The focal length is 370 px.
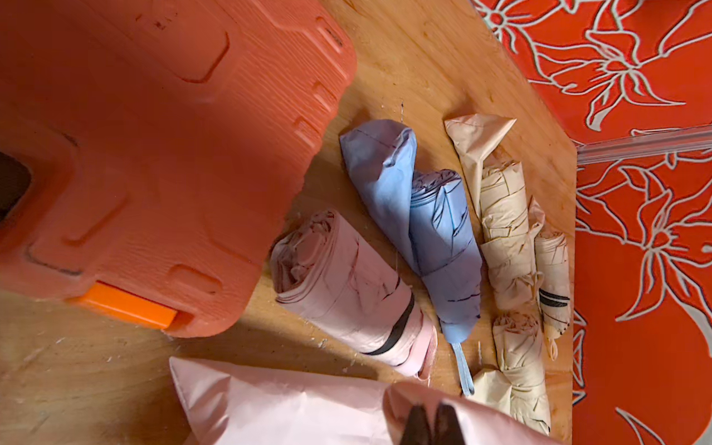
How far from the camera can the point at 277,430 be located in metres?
0.218

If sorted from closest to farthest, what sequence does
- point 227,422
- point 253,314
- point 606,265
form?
point 227,422 < point 253,314 < point 606,265

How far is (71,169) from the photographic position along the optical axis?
0.518 ft

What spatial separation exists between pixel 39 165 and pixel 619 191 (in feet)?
3.028

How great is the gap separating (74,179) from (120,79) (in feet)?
0.131

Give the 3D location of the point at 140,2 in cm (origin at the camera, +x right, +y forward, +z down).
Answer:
(-8.5, 17.3, -8.5)

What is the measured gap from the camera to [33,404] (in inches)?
7.76

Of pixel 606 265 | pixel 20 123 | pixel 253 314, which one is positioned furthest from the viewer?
pixel 606 265

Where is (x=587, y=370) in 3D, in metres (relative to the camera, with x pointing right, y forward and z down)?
(0.495, 0.725, 0.297)

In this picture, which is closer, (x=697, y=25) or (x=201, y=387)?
(x=201, y=387)

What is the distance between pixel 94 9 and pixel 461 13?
0.405m

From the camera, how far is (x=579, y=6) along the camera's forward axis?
1.519 ft

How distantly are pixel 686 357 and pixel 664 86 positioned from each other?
1.555 ft

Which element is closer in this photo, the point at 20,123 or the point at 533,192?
the point at 20,123

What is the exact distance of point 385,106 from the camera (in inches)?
13.85

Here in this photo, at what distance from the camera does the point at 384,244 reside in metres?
0.344

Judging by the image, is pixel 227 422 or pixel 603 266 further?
pixel 603 266

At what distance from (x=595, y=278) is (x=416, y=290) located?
607 millimetres

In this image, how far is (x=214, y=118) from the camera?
0.626 ft

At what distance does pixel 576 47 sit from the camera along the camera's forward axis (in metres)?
0.531

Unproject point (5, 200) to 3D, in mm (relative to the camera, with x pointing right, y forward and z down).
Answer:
(-139, 187, -9)

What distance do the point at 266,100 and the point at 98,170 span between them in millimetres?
79

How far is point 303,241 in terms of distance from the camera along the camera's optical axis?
0.255m
